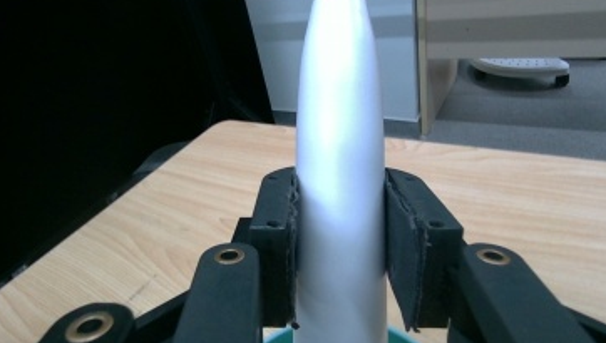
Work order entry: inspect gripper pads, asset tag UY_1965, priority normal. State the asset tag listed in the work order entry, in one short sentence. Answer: The asset tag is UY_1965.
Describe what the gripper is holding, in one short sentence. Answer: The gripper is holding a smooth white object that tapers toward the top.
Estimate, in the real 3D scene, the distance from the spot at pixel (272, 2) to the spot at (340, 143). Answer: 51.6 in
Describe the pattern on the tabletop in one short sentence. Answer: The tabletop has a light wood-grain pattern.
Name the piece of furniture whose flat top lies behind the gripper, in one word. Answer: Table
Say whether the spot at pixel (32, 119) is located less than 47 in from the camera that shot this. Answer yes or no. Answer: yes
